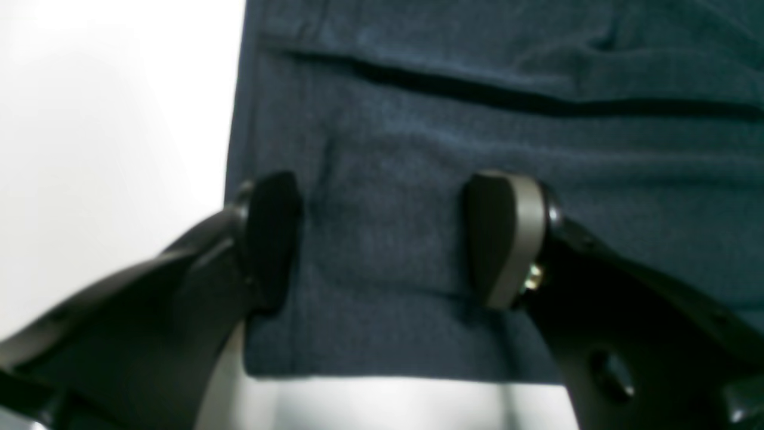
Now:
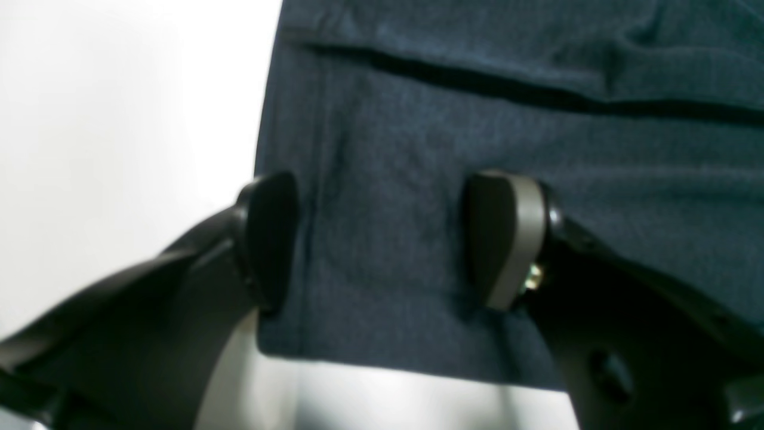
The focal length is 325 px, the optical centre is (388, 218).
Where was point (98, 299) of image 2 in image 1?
on the gripper
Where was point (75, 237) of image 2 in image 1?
out of view
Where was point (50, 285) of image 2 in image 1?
out of view
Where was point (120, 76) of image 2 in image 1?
out of view
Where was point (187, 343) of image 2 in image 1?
on the gripper
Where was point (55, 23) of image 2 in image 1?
out of view
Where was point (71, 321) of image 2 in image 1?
on the gripper
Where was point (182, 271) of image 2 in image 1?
on the gripper
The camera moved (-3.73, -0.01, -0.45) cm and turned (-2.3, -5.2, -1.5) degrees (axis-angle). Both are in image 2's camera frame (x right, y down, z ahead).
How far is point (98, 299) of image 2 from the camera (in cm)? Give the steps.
Same point in image 1: it moves with the camera, so can't triangulate
Depth by eye ≈ 5.3 cm
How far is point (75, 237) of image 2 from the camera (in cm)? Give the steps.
Same point in image 1: out of view, so can't triangulate
Depth by eye ≈ 13.6 cm
